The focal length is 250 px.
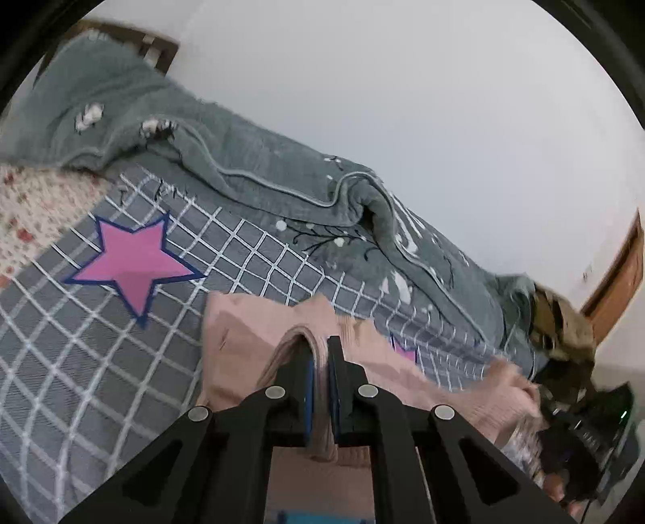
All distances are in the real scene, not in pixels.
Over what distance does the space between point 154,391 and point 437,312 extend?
1.824 ft

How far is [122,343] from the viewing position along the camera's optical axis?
0.576 ft

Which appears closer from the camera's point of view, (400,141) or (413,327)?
(413,327)

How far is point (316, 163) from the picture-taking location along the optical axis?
0.482m

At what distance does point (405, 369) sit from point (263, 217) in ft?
1.199

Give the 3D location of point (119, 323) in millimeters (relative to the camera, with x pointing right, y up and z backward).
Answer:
(-198, -44, -186)

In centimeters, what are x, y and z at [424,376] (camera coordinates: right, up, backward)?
(20.3, -18.5, -42.2)

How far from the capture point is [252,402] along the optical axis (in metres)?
0.072

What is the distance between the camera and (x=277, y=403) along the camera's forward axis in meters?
0.071

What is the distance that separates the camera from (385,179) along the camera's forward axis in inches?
29.78

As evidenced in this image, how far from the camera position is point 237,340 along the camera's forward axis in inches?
9.63

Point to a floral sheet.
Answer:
[36,210]

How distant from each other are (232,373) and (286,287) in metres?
0.208

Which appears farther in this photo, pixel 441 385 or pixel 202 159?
pixel 441 385

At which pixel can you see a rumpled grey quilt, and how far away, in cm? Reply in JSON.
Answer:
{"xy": [241, 161], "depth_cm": 39.2}

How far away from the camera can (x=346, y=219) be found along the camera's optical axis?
0.460m

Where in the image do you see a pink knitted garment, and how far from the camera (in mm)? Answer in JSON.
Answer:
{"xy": [241, 343], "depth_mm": 245}

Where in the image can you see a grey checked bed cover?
(81, 362)

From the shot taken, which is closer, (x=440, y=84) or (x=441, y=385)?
(x=441, y=385)

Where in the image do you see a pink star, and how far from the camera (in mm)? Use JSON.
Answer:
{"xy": [136, 262], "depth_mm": 246}

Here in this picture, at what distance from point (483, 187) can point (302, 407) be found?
0.973 metres

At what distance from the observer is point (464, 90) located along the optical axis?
21.20 inches
